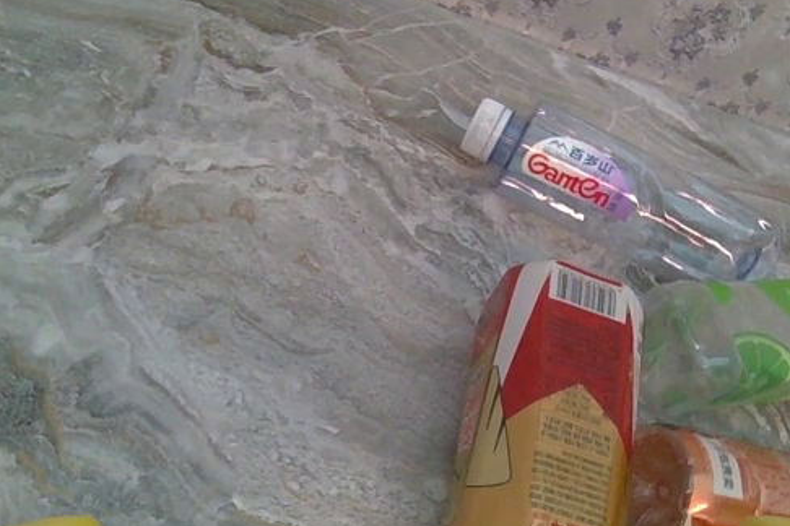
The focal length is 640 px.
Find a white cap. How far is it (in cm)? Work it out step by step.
Location: (493, 114)
Edges: (473, 154), (499, 102)
Size in the image = √((499 − 473)² + (154 − 102)²) = 58 px
True size ≈ 3.1 cm
Depth = focal length × true size ÷ size in the image = 640 × 3.1 ÷ 58 = 34.2 cm
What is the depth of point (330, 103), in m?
0.38
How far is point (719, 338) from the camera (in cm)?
28.7
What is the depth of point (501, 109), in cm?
34.8
